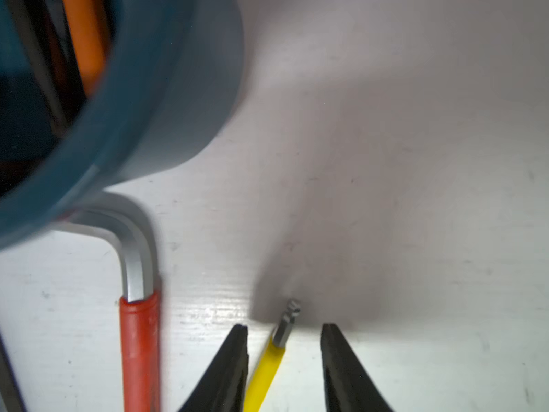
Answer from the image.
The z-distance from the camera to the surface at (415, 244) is 9.4 cm.
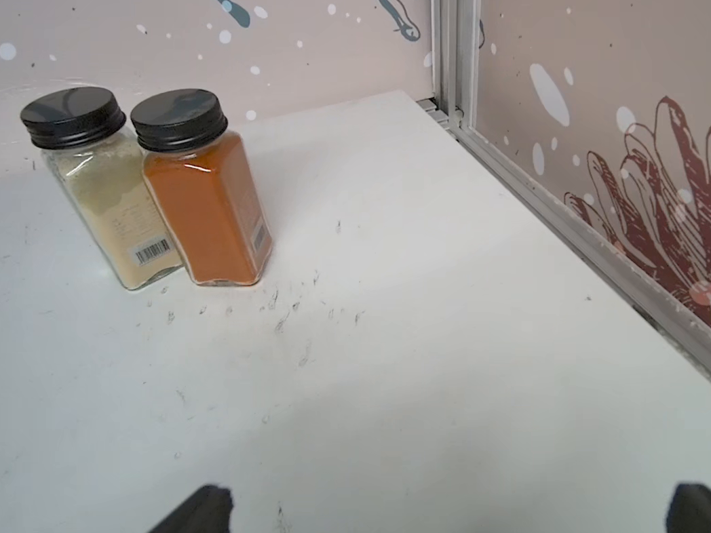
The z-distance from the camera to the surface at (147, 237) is 31.3 cm.
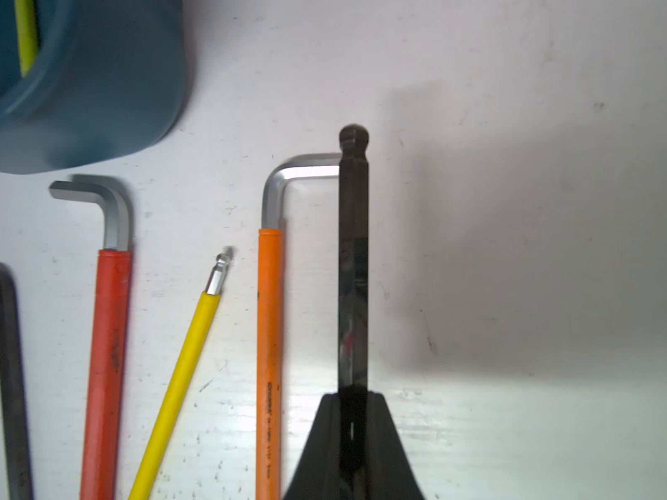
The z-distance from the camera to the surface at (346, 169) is 8.5 cm.
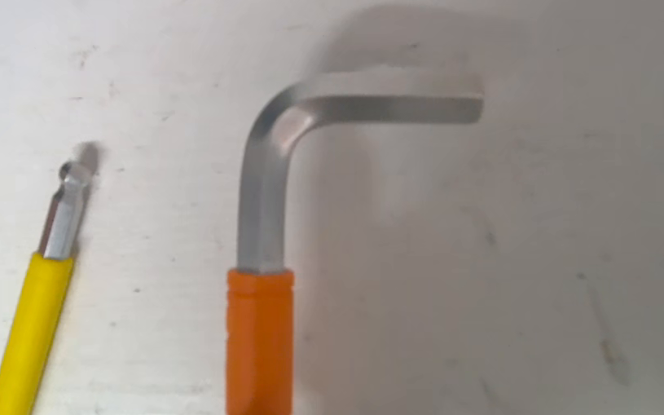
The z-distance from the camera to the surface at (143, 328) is 11.8 cm.
